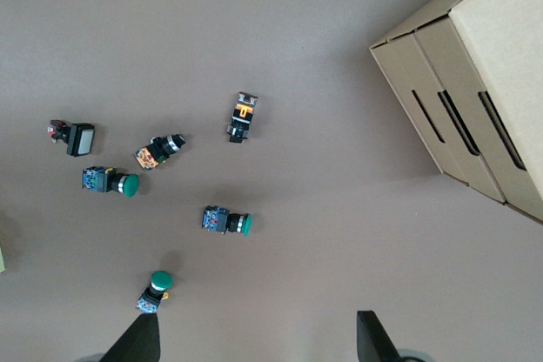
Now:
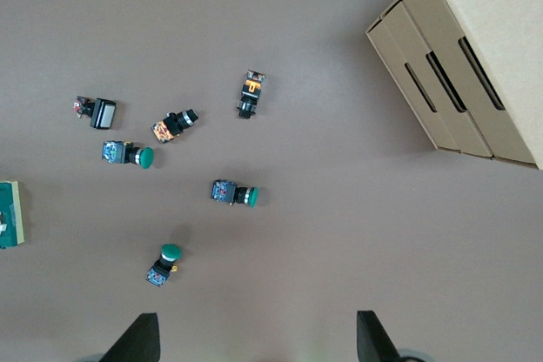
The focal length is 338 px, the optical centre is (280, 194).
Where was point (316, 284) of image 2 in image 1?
[312, 309]
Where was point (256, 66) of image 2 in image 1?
[247, 85]
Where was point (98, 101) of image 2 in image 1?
[74, 127]
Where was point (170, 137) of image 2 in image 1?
[156, 164]
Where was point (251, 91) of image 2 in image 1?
[243, 116]
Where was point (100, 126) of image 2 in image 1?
[78, 153]
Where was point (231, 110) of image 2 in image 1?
[221, 134]
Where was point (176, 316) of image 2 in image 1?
[169, 340]
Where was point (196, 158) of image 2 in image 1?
[184, 184]
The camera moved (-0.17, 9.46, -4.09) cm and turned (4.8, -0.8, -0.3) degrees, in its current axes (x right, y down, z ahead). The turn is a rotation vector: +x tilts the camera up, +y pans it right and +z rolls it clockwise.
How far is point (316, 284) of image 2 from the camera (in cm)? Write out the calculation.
In image 1: (312, 309)
Lens distortion: small
Without the rotation = (312, 309) rotated by (-4.8, 0.8, 0.3) degrees = (317, 342)
Parallax in y = 342 − 284 = 58 px
Pixels from centre = 342 − 194 = 148 px
Depth = (focal length × move down − pixels from centre × move ahead) ÷ parallax = (338 × 9.46 − 148 × (-4.09)) ÷ 58 = (3197.48 − (-605.32)) ÷ 58 = 3802.8 ÷ 58 = 65.6 cm
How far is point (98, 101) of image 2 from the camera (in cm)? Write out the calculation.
In image 1: (74, 127)
Lens distortion: small
Without the rotation = (74, 127) rotated by (-4.8, 0.8, 0.3) degrees = (83, 155)
Parallax in y = 155 − 101 = 54 px
Pixels from centre = 155 − 194 = -39 px
Depth = (focal length × move down − pixels from centre × move ahead) ÷ parallax = (338 × 9.46 − (-39) × (-4.09)) ÷ 54 = (3197.48 − 159.51) ÷ 54 = 3037.97 ÷ 54 = 56.3 cm
